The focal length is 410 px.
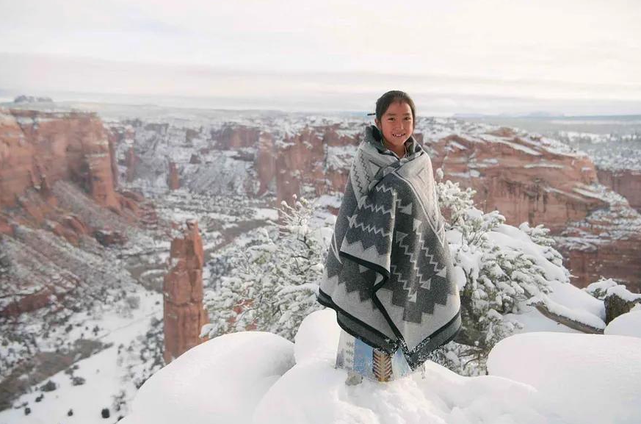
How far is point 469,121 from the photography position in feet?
99.0

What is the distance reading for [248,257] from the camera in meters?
7.18

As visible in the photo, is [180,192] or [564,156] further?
[180,192]

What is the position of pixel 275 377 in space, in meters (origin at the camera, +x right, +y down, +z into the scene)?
(-0.31, 1.13, 2.80)

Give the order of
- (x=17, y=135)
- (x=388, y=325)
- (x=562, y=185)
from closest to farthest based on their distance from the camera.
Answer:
(x=388, y=325) → (x=562, y=185) → (x=17, y=135)

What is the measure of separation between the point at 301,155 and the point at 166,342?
21477 millimetres

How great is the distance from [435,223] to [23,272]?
33939 mm

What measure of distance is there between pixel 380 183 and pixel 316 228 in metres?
4.87

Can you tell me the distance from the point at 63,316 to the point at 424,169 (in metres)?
30.8

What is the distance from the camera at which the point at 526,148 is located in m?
23.2

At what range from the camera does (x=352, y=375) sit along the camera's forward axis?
2.22 metres

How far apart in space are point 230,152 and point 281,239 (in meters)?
70.1

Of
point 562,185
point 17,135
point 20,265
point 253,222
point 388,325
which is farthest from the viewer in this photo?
point 253,222

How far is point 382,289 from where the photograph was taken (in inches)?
84.3

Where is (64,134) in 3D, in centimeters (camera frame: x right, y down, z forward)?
(-2839, -862, 4518)

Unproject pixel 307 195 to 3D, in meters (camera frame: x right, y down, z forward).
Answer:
(-1.07, -1.36, 32.96)

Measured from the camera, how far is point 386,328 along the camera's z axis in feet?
7.08

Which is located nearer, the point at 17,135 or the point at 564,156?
the point at 564,156

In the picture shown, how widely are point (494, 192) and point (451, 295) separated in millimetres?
23097

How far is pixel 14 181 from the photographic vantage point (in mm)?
37451

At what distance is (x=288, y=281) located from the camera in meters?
6.26

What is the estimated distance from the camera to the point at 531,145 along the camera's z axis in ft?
76.6
